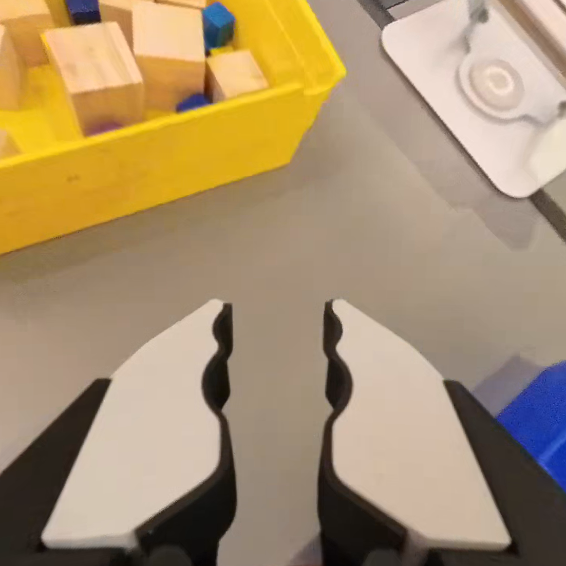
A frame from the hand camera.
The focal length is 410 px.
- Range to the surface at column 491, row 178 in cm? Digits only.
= 42.2
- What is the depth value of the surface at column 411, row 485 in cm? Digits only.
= 6.6
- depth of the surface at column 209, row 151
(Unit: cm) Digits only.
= 29.7
